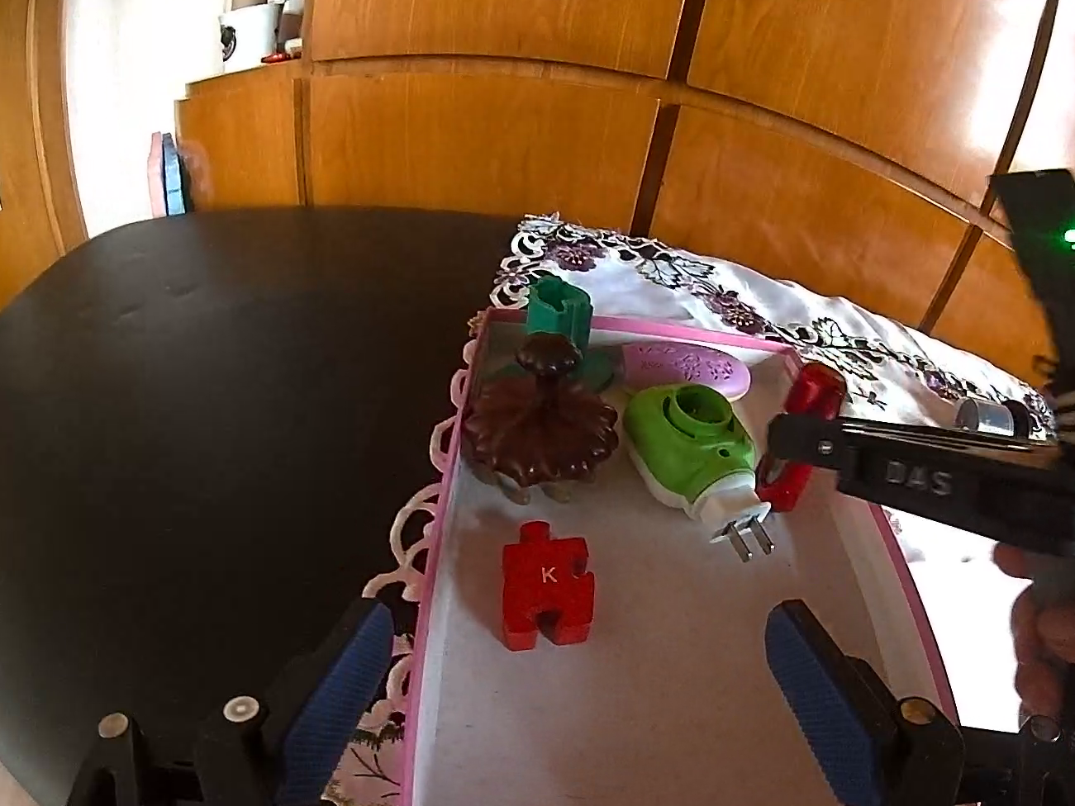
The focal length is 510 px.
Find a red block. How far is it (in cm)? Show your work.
Position in the image: (547, 578)
Edge pixels: (503, 586), (594, 585)
Size in pixels = sqrt((594 - 503)^2 + (586 - 585)^2) = 91 px
Real size: about 3.2 cm
Distance from the camera = focal length * real size / size in pixels = 510 * 3.2 / 91 = 17.9 cm
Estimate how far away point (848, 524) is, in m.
0.224
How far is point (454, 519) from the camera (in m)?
0.202
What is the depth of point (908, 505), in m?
0.109
